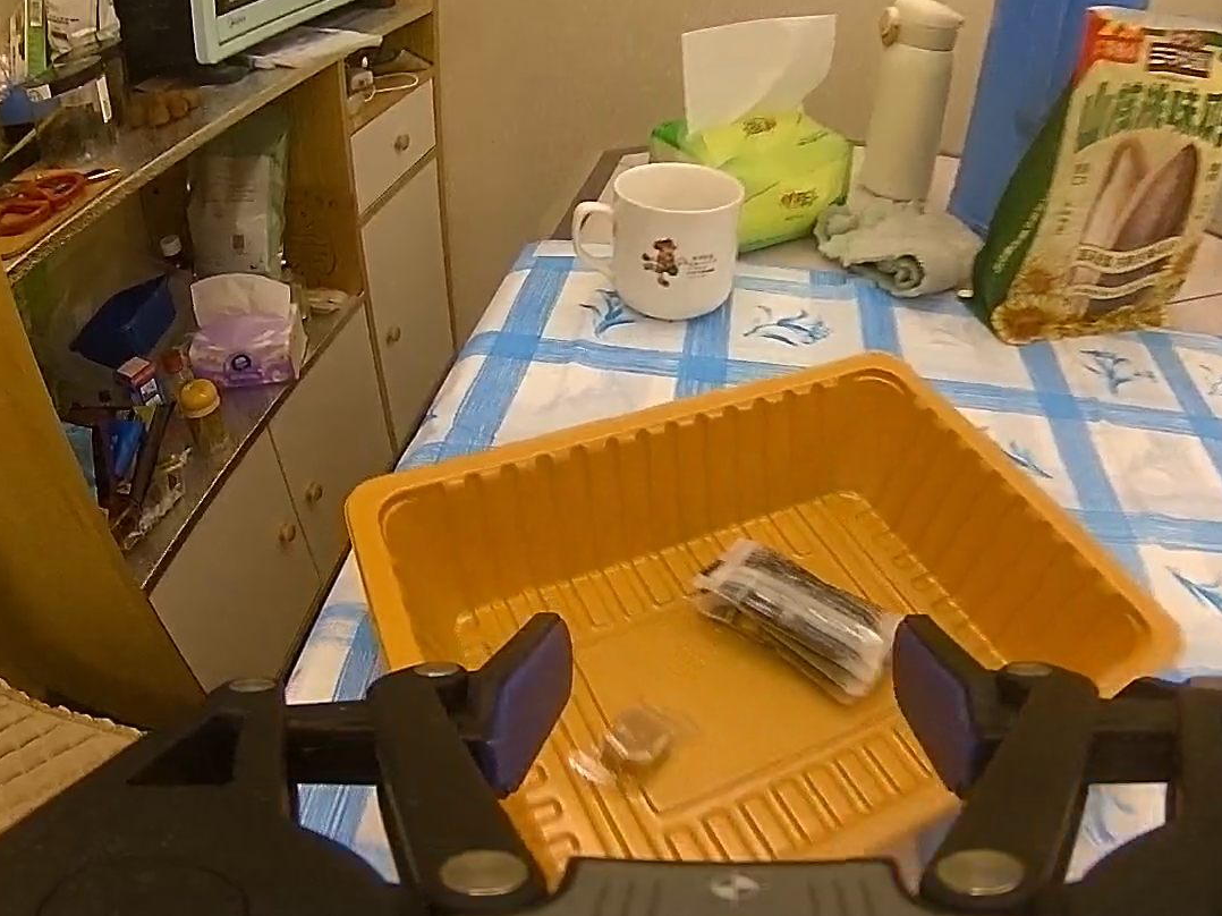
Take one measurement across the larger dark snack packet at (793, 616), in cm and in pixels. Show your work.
Real size ≈ 3.6 cm
Edge pixels: (776, 649), (816, 576)
Apparent size = √((816 − 776)² + (649 − 576)²) = 83 px
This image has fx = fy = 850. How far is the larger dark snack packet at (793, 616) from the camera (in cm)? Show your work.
Distance = focal length × real size ÷ apparent size = 850 × 3.6 ÷ 83 = 36.9 cm
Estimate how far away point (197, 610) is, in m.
0.774
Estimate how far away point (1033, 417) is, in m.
0.515
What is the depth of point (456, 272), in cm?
145.0
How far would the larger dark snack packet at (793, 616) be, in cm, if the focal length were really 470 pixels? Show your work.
Distance = focal length × real size ÷ apparent size = 470 × 3.6 ÷ 83 = 20.4 cm
